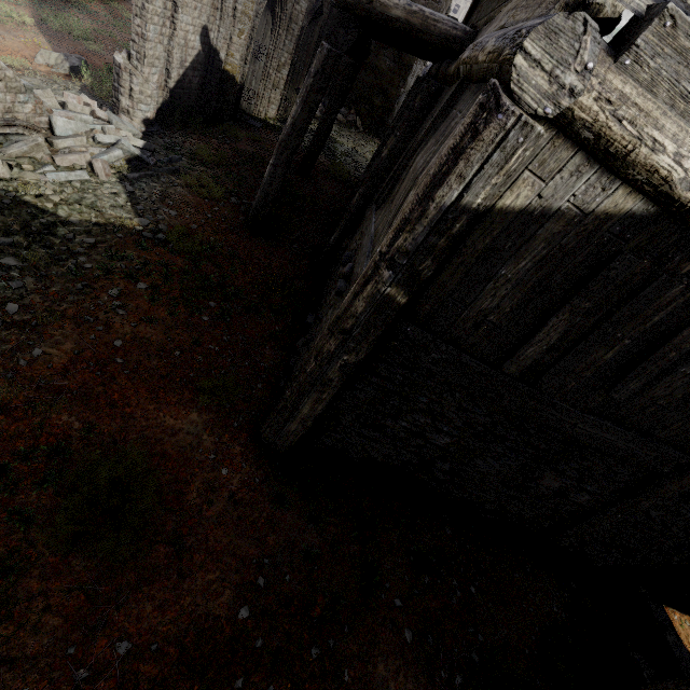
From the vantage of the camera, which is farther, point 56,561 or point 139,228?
point 139,228

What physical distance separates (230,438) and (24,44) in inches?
605

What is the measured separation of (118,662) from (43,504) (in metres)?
1.68

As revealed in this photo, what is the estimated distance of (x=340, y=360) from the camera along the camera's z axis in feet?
12.6

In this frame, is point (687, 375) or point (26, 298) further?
point (26, 298)

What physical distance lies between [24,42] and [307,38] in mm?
10090

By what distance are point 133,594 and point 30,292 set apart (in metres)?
4.28

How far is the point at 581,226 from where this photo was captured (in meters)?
3.07

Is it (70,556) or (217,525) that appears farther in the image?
(217,525)

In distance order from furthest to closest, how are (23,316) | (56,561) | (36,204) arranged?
(36,204), (23,316), (56,561)

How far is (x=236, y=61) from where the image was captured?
36.9 feet

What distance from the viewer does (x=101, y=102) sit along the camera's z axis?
986 cm

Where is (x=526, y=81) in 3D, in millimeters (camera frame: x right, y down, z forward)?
(1306, -1895, 2480)

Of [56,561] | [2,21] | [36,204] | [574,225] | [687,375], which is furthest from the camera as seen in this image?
[2,21]

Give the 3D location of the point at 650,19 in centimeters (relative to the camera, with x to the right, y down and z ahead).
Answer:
(206, -219, 232)

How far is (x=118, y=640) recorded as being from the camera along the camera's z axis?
10.6 ft

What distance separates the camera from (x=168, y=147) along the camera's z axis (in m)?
9.09

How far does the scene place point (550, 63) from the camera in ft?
7.91

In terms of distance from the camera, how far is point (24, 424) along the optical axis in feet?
13.0

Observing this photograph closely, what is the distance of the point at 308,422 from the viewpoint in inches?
178

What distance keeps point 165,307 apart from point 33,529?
3.42m

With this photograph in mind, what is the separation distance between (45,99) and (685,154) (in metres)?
10.7

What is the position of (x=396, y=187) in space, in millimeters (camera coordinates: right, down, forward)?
(750, -2312, 5051)
